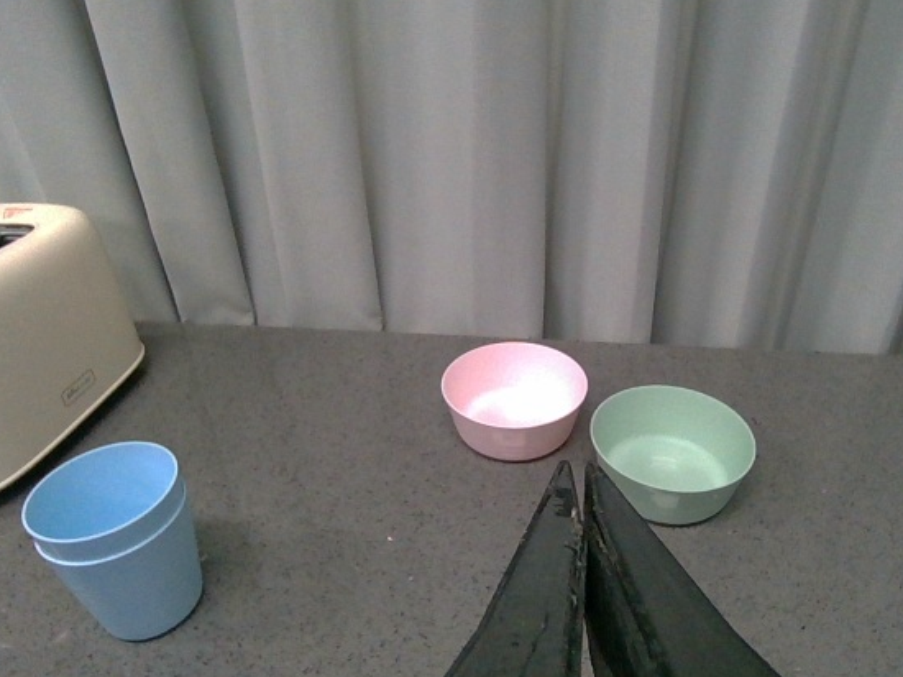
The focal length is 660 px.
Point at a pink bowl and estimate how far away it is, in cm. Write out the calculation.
Position in the image: (514, 396)
Edge pixels: (445, 401), (582, 401)
Span in pixels = 582 - 445 = 137 px
Physical span ~ 11.5 cm
Depth = focal length * physical span / span in pixels = 660 * 11.5 / 137 = 55.4 cm
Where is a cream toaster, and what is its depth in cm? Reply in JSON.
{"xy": [63, 344], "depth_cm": 53.5}
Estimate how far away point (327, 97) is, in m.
0.577
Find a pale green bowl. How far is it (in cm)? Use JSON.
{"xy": [675, 447], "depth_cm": 53.3}
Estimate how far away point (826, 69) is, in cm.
57.2
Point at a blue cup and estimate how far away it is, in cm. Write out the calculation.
Position in the image: (138, 585)
Edge pixels: (81, 455), (168, 630)
Span in pixels = sqrt((168 - 81)**2 + (630 - 455)**2) = 195 px
Physical span ~ 11.6 cm
Depth = focal length * physical span / span in pixels = 660 * 11.6 / 195 = 39.3 cm
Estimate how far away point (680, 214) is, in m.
0.652
